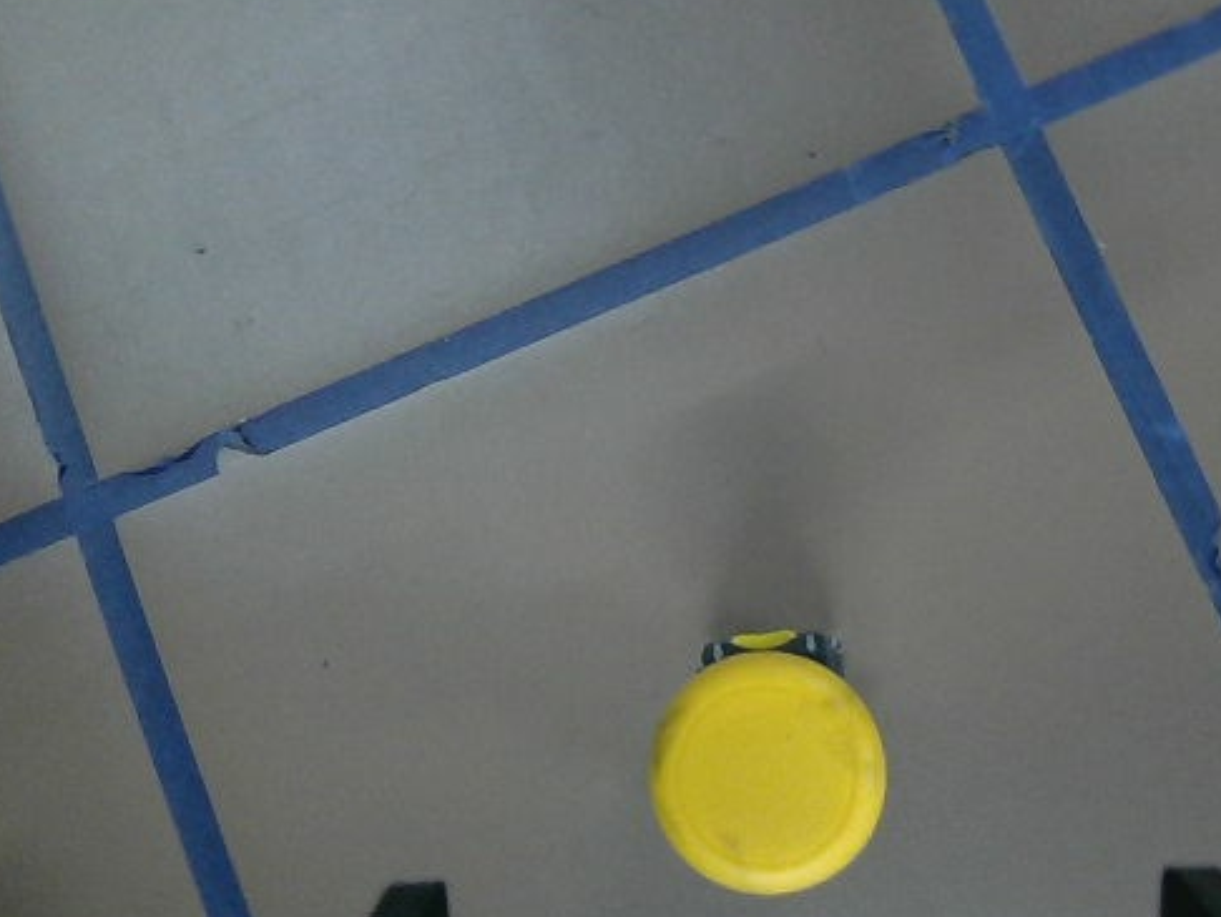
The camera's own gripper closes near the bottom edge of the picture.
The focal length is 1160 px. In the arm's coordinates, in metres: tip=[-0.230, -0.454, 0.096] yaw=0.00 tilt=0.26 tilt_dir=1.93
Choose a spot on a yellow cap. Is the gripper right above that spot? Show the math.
Yellow cap: pixel (770, 752)
Where the gripper would land: (804, 872)
Offset right in the picture ~ -0.005 m
Offset up in the picture ~ 0.019 m
Picture right, in the arm's axes = (cos(yaw), sin(yaw)) = (cos(0.00), sin(0.00)) = (1.000, 0.000)
Picture up, in the arm's axes = (-sin(yaw), cos(yaw)) = (0.000, 1.000)
Move = offset right * picture right + offset up * picture up = -0.005 * (1.000, 0.000) + 0.019 * (0.000, 1.000) = (-0.005, 0.019) m
Goal = tip + move = (-0.230, -0.454) + (-0.005, 0.019) = (-0.235, -0.435) m
Length of the move = sqrt((-0.005)**2 + 0.019**2) = 0.01965 m
Lined up (within 0.02 m)? 0.01965 < 0.02, so yes
